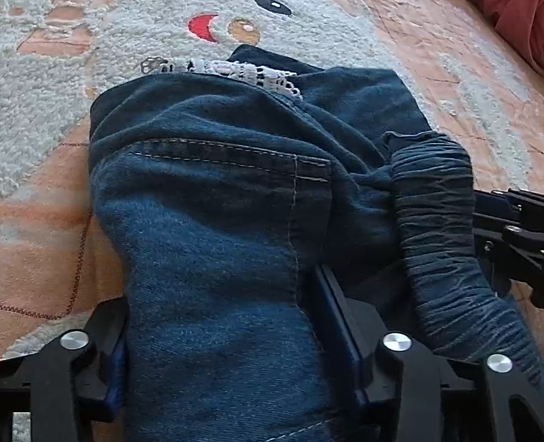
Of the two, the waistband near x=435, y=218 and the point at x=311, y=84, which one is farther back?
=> The point at x=311, y=84, by depth.
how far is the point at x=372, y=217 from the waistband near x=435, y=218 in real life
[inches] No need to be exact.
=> Roughly 1 in in a straight line.
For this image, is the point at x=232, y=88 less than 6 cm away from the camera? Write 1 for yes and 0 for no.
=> 0
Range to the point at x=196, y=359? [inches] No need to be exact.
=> Looks like 3 in.
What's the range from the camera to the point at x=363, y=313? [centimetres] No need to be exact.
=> The depth is 9 cm.
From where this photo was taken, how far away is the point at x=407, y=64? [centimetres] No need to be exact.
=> It's roughly 30 cm from the lens.
